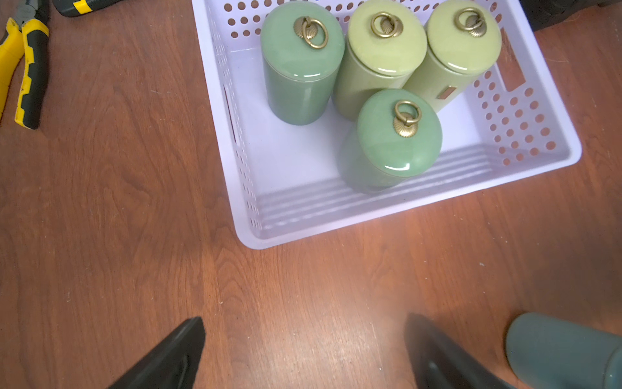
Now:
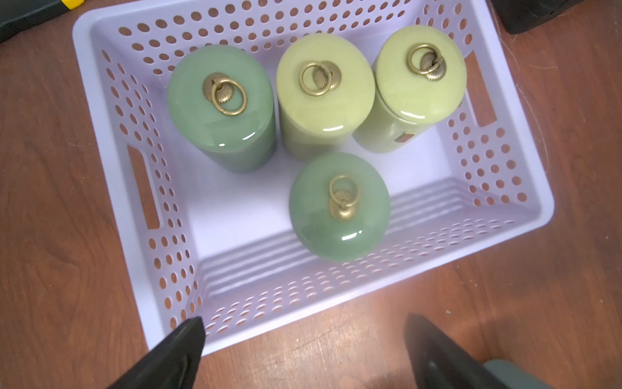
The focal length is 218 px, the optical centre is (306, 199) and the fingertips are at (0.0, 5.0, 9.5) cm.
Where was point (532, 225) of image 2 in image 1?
[562, 164]
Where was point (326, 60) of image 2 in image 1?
[392, 14]
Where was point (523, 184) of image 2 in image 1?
[552, 133]
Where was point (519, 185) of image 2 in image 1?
[548, 135]
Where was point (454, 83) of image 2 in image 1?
[493, 40]
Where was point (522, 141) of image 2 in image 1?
[550, 96]
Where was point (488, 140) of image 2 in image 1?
[517, 101]
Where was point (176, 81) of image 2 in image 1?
[271, 21]
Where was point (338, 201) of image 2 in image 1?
[404, 117]
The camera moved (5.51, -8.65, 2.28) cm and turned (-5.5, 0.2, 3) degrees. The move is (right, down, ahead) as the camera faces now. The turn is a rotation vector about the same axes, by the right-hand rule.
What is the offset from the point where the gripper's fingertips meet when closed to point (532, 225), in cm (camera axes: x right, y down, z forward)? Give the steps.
In image 1: (562, 164)
Lens distortion: small
Corrected for the turn = (562, 164) rotated by (5.5, -0.2, -3) degrees = (563, 129)
Parallax in y = 129 − 225 = -96 px
Pixels from centre = 129 − 199 = -70 px
Depth = (focal length × move down − pixels from centre × move ahead) ÷ parallax = (218 × (-8.65) − (-70) × 2.28) ÷ (-96) = (-1885.7 − (-159.6)) ÷ (-96) = -1726.1 ÷ (-96) = 18.0 cm
Right of the camera ≈ 18.8 cm
Down from the camera ≈ 2.0 cm
Offset = (right, down, depth) − fingertips = (18.8, 2.0, 18.0) − (0.0, 5.0, 9.5) = (18.8, -3.0, 8.5) cm
Is that point where the fingertips would close? no
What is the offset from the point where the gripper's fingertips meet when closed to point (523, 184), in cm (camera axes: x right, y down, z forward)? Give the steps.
In image 1: (552, 133)
Lens distortion: small
Corrected for the turn = (552, 133) rotated by (5.5, -0.2, -3) degrees = (555, 96)
Parallax in y = 96 − 184 = -88 px
Pixels from centre = 96 − 199 = -103 px
Depth = (focal length × move down − pixels from centre × move ahead) ÷ parallax = (218 × (-8.65) − (-103) × 2.28) ÷ (-88) = (-1885.7 − (-234.84)) ÷ (-88) = -1650.86 ÷ (-88) = 18.8 cm
Right of the camera = (x − centre x) × depth ÷ focal length = (523 − 306) × 18.8 ÷ 218 = 18.7 cm
Down from the camera = (y − centre y) × depth ÷ focal length = (184 − 199) × 18.8 ÷ 218 = -1.3 cm
Offset = (right, down, depth) − fingertips = (18.7, -1.3, 18.8) − (0.0, 5.0, 9.5) = (18.7, -6.3, 9.3) cm
Is that point where the fingertips would close? no
